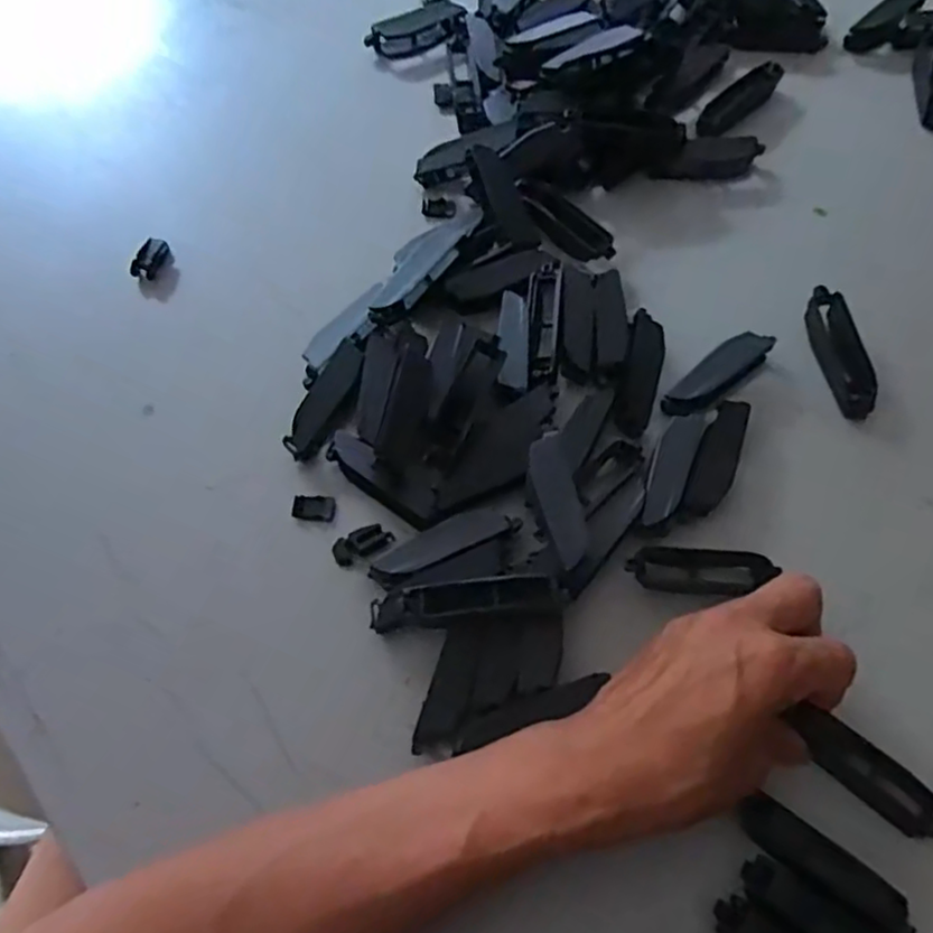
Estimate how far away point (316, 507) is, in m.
0.38
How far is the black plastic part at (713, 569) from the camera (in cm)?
35.8
